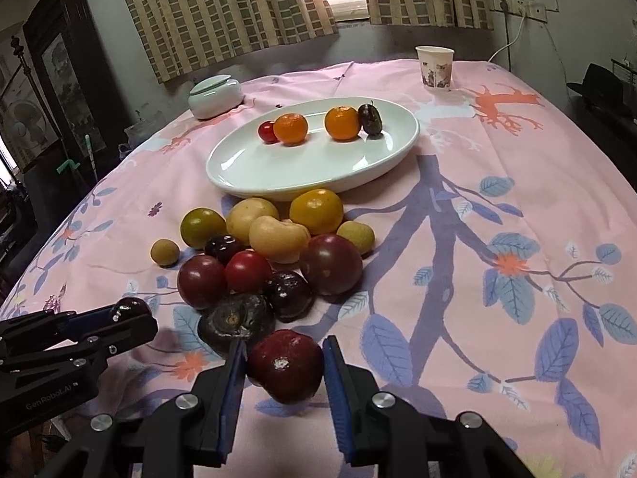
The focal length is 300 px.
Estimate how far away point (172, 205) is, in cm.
36.1
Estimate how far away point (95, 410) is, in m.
0.161
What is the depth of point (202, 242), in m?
0.256
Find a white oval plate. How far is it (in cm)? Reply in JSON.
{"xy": [246, 168], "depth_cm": 35.5}
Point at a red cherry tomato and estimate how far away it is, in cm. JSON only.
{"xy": [248, 270], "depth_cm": 20.3}
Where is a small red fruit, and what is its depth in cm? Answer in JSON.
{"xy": [203, 287], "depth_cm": 20.1}
